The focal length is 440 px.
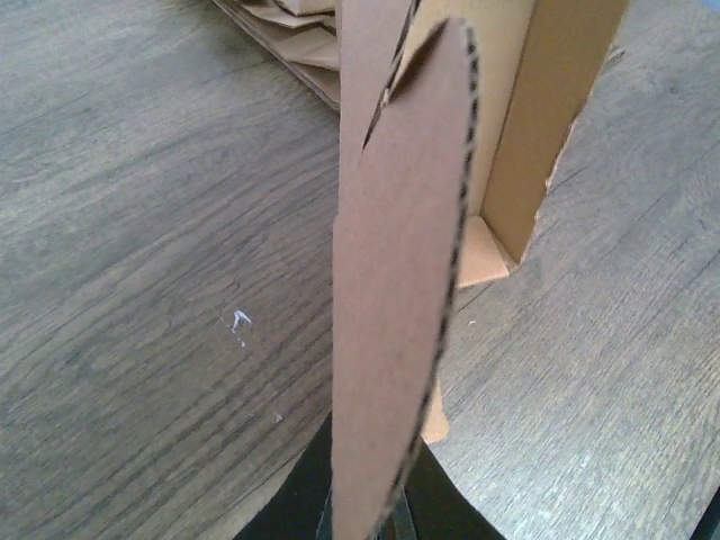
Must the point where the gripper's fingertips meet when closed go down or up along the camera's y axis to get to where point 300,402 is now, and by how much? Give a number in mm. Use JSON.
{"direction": "down", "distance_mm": 38}

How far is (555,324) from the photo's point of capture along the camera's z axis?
0.292m

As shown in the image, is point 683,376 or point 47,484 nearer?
point 47,484

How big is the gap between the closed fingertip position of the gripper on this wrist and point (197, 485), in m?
0.172

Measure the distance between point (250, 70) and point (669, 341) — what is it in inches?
14.79

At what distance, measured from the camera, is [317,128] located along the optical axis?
1.120ft

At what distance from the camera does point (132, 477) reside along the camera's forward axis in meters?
0.222

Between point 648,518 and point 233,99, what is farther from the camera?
point 233,99

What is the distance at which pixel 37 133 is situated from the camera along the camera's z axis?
1.009 feet

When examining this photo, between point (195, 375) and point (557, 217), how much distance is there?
0.900 feet

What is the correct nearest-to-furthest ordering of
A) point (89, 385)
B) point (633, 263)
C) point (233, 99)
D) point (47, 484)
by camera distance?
point (47, 484) → point (89, 385) → point (633, 263) → point (233, 99)

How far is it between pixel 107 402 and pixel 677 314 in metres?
0.369

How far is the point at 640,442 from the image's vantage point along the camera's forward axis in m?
0.264

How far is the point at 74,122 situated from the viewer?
316mm

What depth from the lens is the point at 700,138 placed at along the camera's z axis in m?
0.394

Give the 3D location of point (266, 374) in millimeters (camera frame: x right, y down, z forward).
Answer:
(-57, 58, 253)

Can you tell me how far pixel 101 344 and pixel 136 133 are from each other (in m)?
0.159

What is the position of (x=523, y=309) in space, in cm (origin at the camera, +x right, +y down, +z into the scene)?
(10.6, 2.4, 29.4)

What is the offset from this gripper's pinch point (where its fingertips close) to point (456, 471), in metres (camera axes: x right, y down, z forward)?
(0.050, 0.075, 0.148)

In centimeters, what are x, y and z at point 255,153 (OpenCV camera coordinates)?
(-8.0, -8.8, 32.3)

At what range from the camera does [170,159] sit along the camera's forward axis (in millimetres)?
312

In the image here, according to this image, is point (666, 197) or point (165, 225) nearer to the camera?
point (165, 225)

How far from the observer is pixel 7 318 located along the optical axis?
249 mm

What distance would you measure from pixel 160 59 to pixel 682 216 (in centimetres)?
44.0

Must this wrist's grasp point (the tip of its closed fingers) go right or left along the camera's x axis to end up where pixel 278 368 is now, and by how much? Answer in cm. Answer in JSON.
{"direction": "left", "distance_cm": 5.1}

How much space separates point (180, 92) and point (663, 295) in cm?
39.1

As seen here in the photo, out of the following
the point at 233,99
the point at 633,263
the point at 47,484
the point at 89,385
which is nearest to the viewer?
the point at 47,484
